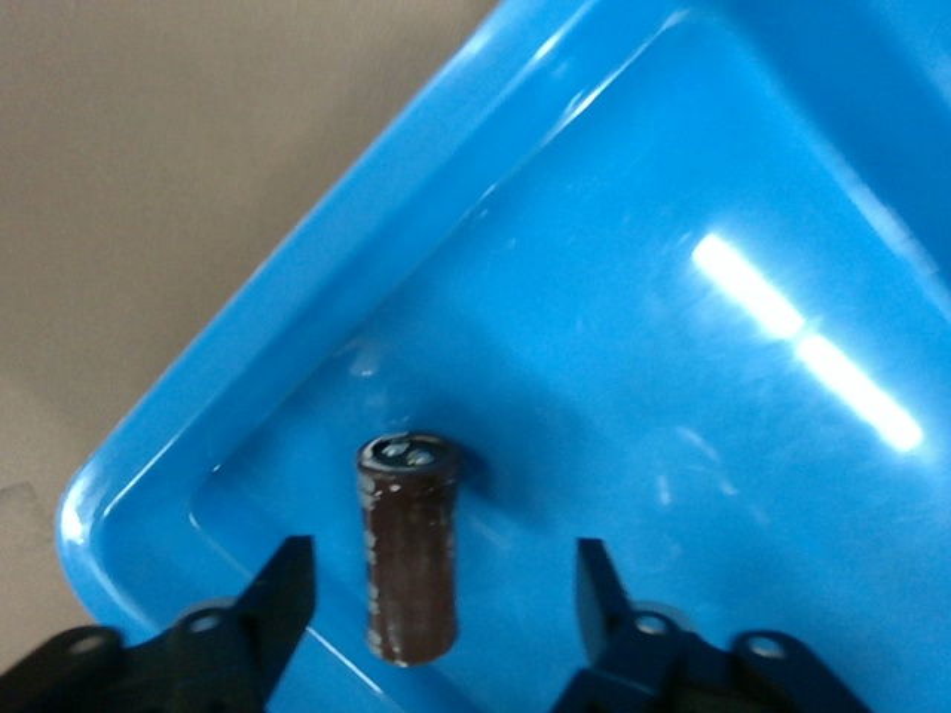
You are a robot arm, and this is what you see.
Is the breadth of the dark brown electrolytic capacitor smaller than 1.2 centimetres?
no
Give the true size of the dark brown electrolytic capacitor along its longest axis. Write numbers in words.
six centimetres
From where this photo was taken, how far away is the dark brown electrolytic capacitor? Write numbers in words.
fifteen centimetres
